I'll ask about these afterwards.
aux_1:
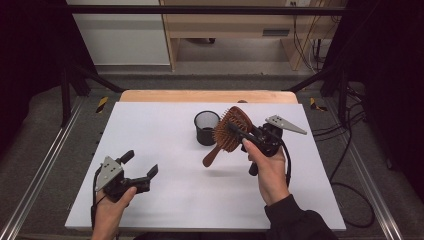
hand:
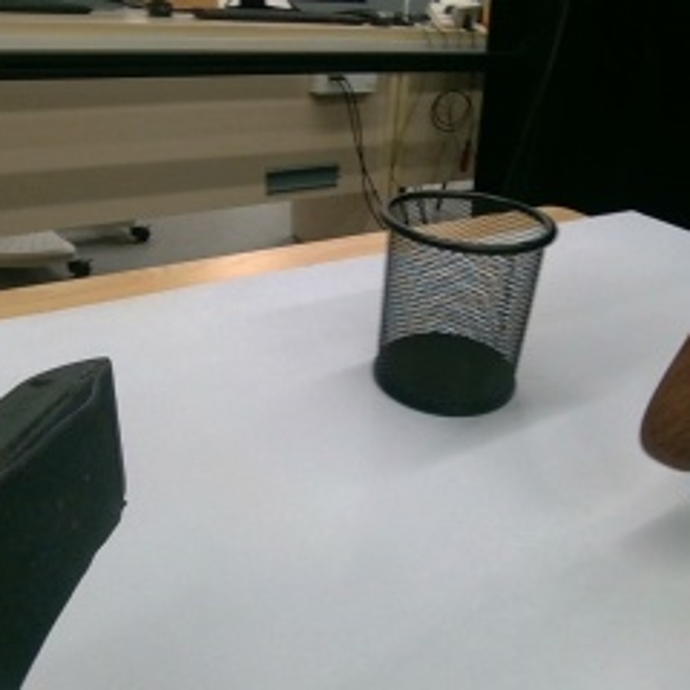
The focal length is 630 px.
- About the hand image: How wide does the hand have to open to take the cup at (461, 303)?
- 0.075 metres
